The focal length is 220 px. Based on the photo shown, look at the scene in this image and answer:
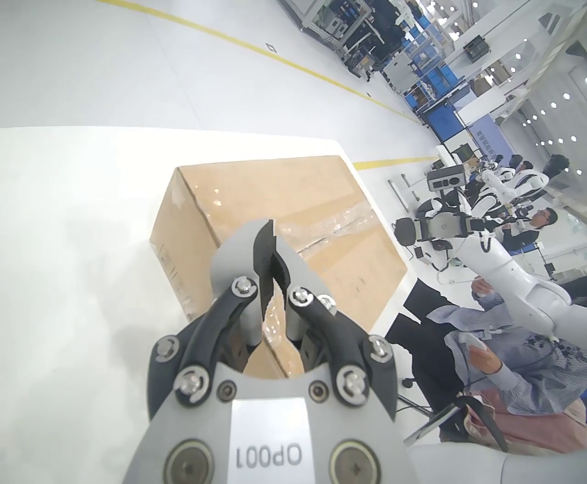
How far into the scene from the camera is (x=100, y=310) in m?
0.243

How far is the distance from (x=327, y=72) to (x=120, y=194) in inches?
159.37

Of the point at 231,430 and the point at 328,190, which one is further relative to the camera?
the point at 328,190

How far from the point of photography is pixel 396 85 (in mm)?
5843

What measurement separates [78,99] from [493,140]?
8164 millimetres

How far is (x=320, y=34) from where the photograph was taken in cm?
360.1

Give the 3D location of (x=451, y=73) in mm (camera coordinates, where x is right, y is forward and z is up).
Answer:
(4583, 5366, 4365)

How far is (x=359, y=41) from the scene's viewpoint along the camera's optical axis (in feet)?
13.115

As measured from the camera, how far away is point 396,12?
3697mm

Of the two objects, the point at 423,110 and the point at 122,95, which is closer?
the point at 122,95

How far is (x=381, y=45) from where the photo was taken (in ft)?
13.584

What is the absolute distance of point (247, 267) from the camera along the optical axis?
0.328 feet

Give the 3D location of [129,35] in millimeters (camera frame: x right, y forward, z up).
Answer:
(-928, 1237, 1253)

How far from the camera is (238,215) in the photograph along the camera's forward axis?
8.09 inches

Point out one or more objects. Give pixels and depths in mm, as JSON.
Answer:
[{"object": "box", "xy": [294, 193], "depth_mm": 270}]

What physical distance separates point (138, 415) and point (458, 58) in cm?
838.9

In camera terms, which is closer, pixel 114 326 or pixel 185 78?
pixel 114 326

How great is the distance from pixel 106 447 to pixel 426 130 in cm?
818.6
